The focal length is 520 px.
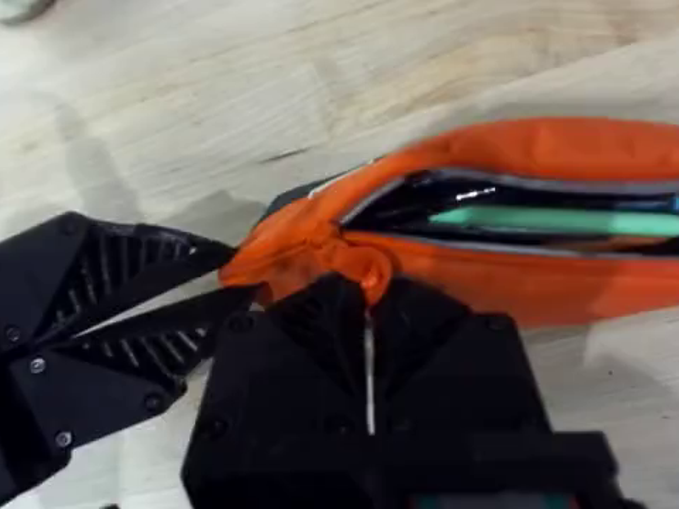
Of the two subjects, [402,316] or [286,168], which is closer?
[402,316]

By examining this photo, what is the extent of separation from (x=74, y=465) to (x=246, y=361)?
0.296 metres

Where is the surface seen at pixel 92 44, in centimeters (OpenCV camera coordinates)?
(-15.2, -13.0, 32.5)

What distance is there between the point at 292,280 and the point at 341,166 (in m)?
0.092

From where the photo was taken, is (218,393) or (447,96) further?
(447,96)

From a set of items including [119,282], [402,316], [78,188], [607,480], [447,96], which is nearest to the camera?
[607,480]

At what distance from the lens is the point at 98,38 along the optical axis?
1.063ft

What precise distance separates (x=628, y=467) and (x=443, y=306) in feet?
0.618

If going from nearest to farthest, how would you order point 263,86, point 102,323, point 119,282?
1. point 119,282
2. point 102,323
3. point 263,86

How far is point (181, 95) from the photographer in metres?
0.312

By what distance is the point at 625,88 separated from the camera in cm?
24.8

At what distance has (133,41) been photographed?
318 mm

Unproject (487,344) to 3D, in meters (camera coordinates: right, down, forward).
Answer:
(0.039, 0.024, 0.135)

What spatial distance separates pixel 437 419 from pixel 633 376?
198 millimetres

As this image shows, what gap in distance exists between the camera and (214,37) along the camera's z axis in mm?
303

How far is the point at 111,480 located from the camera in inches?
13.78

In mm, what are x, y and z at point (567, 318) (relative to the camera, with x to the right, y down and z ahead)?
(97, 27, 216)

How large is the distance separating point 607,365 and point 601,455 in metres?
0.193

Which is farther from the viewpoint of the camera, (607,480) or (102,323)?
(102,323)

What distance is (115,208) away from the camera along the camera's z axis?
33.1cm

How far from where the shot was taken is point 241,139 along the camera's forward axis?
30.5 cm

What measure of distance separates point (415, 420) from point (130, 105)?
0.936ft

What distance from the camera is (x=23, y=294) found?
0.205 metres
